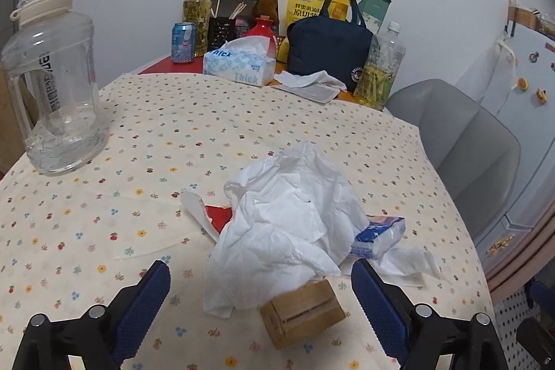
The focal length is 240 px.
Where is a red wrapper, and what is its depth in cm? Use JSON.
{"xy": [219, 216], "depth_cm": 15.9}
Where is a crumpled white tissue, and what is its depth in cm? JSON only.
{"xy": [283, 224], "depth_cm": 15.6}
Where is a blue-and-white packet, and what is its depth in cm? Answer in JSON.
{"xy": [378, 235], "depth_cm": 14.8}
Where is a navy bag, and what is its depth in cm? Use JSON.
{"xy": [328, 48], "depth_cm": 49.7}
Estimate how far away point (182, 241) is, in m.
0.187
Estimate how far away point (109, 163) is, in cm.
23.6
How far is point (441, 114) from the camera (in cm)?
53.4
